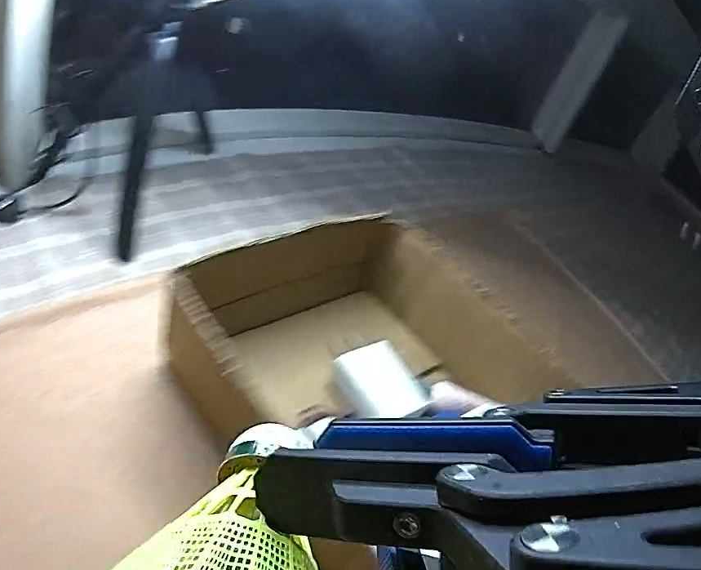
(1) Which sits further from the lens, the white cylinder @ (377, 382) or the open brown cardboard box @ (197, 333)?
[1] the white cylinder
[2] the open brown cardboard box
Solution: 1
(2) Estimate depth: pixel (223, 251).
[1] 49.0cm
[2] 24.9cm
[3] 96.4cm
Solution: 2
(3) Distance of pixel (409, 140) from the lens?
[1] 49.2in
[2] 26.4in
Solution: 2
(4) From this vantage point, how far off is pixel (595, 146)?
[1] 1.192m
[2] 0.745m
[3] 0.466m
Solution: 1
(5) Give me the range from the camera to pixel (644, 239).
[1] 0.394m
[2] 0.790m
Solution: 2
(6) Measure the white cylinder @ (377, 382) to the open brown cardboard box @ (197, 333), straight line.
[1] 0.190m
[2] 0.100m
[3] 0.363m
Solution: 2
